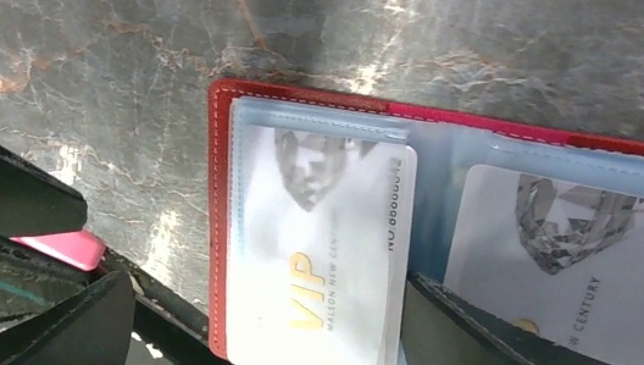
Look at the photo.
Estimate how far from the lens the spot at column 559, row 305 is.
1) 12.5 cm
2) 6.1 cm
1
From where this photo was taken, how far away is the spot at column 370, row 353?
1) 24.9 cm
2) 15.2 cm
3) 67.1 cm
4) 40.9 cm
2
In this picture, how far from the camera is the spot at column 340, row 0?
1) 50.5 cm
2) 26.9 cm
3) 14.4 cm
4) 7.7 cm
3
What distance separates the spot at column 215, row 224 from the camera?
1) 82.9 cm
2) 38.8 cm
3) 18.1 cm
3
